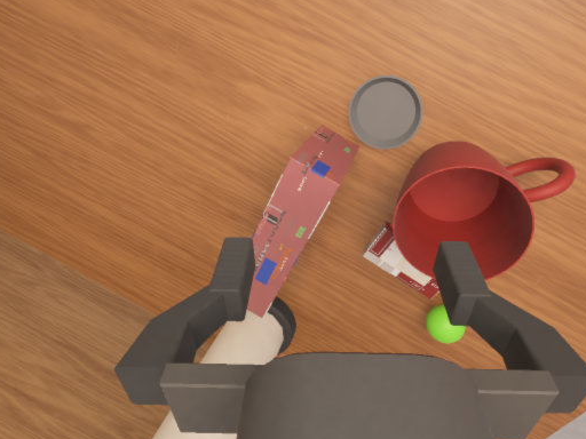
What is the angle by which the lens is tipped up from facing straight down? Approximately 33 deg.
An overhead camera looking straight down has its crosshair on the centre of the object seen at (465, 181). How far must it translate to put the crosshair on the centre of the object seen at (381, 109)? Approximately 8.8 centimetres.
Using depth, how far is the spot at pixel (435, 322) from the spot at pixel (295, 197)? Approximately 20.3 centimetres.
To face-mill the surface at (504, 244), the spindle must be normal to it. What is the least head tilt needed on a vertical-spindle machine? Approximately 86 deg.
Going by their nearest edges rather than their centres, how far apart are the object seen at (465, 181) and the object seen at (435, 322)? Approximately 8.5 centimetres.
